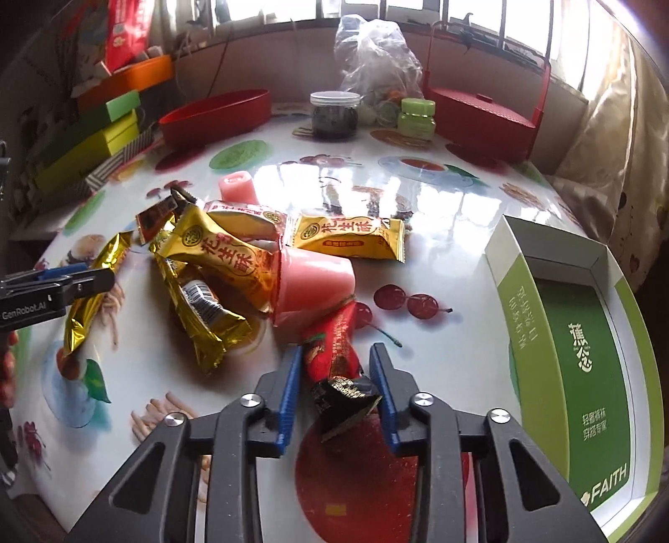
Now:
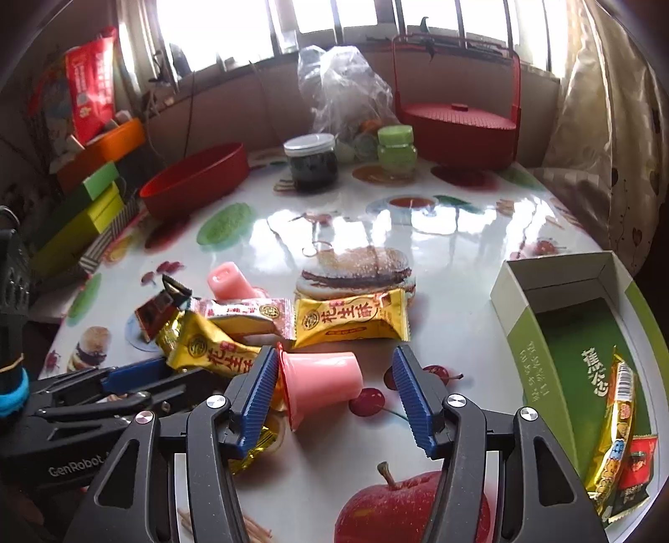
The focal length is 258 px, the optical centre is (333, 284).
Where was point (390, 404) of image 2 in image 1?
[378, 321]
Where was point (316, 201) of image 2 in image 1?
[331, 148]
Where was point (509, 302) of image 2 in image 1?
[503, 254]
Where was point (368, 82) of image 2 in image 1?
[401, 56]
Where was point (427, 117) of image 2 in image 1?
[451, 97]
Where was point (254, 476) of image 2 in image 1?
[221, 378]
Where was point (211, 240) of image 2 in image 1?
[223, 166]
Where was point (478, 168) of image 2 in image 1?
[491, 155]
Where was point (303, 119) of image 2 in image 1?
[331, 79]
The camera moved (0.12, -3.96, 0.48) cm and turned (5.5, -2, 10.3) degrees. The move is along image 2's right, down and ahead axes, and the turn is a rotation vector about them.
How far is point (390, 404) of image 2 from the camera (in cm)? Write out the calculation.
Match in image 1: (378, 321)
Lens distortion: too large to triangulate
Depth by eye ≈ 13.4 cm
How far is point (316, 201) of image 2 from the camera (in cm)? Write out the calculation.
Match in image 1: (331, 148)
Lens distortion: too large to triangulate
Depth by eye ≈ 30.0 cm
